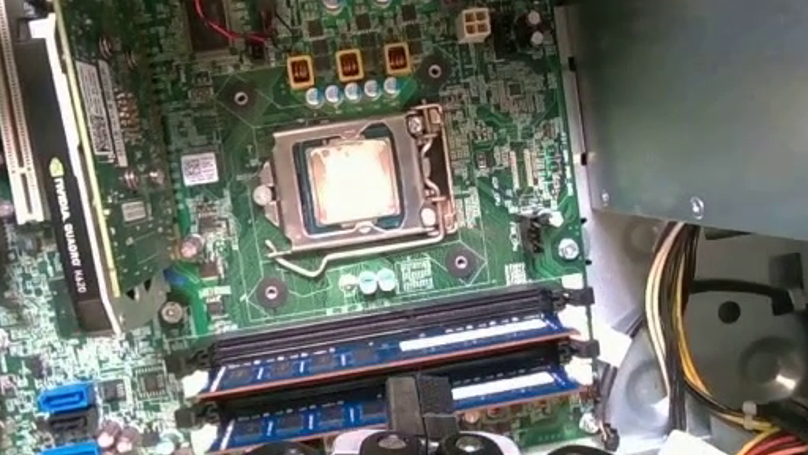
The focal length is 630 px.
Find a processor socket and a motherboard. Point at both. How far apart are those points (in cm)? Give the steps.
Processor socket: at (344, 185), depth: about 23.6 cm
Motherboard: at (267, 108), depth: about 23.7 cm
Difference in the image plane: about 4.2 cm
Depth difference = 23.7 - 23.6 = 0.1 cm
Distance = sqrt(difference in the image plane^2 + depth difference^2) = sqrt(4.2^2 + 0.1^2) = 4.2 cm
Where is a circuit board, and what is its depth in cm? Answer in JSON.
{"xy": [194, 119], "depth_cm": 23.7}
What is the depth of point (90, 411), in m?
0.236
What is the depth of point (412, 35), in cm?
23.8
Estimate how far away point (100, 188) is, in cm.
16.7
